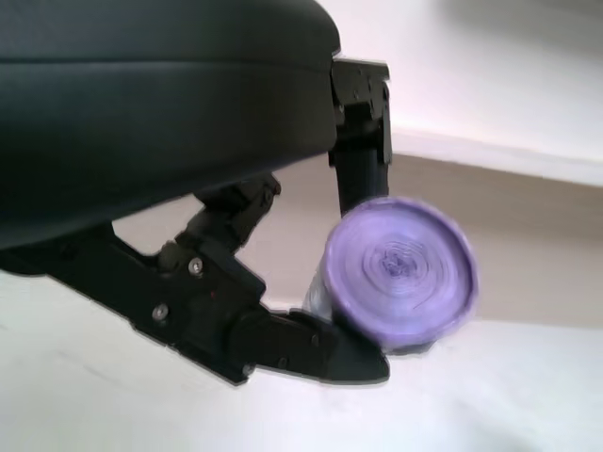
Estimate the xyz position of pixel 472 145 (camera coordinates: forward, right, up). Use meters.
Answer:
(0.413, 0.193, 0.087)

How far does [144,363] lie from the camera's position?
33.3cm

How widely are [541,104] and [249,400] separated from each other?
46.8cm

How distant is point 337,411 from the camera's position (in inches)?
12.26

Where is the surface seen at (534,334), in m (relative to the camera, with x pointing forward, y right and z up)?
(0.429, 0.274, -0.132)

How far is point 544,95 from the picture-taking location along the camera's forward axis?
0.445m

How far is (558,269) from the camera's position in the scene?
51.7 centimetres

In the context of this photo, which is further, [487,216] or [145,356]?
[487,216]

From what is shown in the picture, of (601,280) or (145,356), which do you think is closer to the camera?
(145,356)

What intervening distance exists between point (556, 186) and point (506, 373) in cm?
26.5

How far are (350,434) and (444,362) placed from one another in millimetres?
136

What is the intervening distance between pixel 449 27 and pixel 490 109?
0.109 meters

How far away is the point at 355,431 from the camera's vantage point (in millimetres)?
298

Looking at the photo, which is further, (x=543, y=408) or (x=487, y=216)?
(x=487, y=216)

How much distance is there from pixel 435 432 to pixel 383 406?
4.5cm

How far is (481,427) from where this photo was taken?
1.034ft

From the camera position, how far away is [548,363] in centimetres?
39.3

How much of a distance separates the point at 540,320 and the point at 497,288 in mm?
63

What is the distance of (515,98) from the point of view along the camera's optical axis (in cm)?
44.4

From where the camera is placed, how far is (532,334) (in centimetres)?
42.9

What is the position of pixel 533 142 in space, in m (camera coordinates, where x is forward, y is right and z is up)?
(0.445, 0.283, 0.097)
